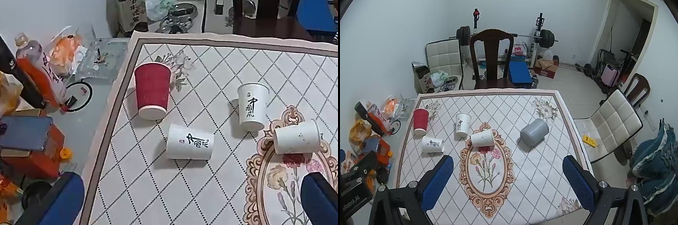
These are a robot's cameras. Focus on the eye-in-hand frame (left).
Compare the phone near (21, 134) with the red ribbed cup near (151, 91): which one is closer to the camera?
phone
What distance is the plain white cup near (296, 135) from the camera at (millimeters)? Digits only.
487
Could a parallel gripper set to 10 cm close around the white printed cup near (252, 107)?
Yep.
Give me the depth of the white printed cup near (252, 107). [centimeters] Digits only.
53.6
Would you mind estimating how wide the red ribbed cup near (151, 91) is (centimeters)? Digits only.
7.9
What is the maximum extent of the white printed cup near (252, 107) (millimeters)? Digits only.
107
